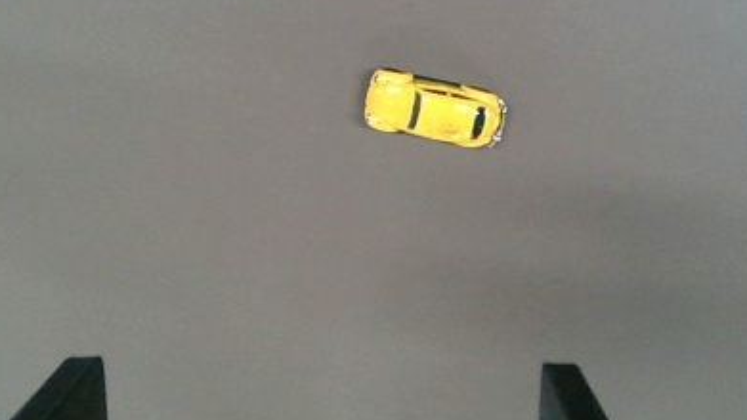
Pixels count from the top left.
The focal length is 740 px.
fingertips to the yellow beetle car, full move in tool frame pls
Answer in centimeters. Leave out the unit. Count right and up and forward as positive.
(3.5, 1.6, 40.1)
